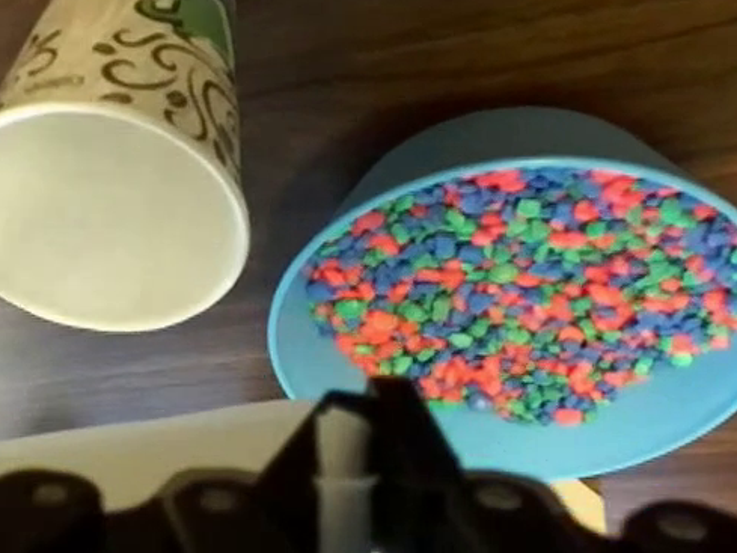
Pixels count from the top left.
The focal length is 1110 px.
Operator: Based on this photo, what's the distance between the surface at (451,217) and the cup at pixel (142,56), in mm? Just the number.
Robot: 146
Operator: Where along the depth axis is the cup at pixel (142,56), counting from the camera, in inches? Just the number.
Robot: 11.8
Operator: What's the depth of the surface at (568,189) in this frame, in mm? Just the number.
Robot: 384
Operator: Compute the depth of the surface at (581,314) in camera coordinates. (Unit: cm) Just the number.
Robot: 44.8
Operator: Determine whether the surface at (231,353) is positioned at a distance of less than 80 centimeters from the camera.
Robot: Yes.
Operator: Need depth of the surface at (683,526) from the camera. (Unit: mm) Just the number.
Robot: 127
